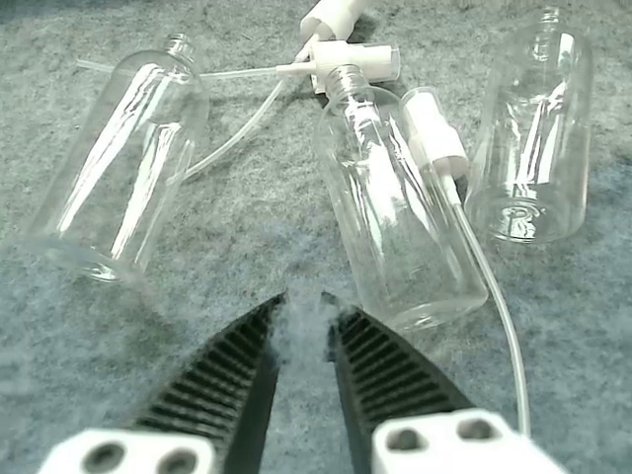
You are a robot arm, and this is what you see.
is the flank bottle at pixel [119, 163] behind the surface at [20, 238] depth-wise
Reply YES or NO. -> NO
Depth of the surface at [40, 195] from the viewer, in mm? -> 197 mm
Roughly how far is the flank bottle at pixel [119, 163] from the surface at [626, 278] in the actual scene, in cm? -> 20.2 cm
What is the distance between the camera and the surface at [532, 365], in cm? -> 16.6 cm
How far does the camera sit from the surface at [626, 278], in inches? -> 7.1 in
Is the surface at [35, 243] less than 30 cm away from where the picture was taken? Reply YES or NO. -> YES
